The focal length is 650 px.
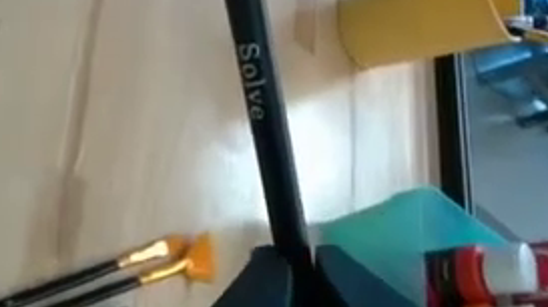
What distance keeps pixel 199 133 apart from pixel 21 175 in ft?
0.341

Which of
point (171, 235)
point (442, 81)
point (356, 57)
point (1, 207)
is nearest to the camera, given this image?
point (1, 207)

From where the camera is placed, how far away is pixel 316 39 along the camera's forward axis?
17.21 inches

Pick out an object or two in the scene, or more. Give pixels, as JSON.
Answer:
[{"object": "dark handle", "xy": [282, 225]}]

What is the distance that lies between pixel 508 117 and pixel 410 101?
128.41 inches

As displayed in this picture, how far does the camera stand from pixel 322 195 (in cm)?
39.9

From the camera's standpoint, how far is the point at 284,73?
39.6 cm

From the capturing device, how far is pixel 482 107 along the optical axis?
3309 millimetres

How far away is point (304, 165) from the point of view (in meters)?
0.390

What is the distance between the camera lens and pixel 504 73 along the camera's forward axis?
11.274ft

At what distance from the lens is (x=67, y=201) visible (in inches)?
9.91

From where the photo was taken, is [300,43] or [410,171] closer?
[300,43]

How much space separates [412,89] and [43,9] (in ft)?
1.151

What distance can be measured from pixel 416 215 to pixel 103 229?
0.551 feet

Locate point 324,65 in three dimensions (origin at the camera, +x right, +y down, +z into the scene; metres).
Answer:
(0.033, -0.058, 0.437)

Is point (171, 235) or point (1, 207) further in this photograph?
point (171, 235)

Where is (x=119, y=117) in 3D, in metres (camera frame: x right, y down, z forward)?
(-0.068, -0.016, 0.283)

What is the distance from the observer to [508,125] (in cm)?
354.5
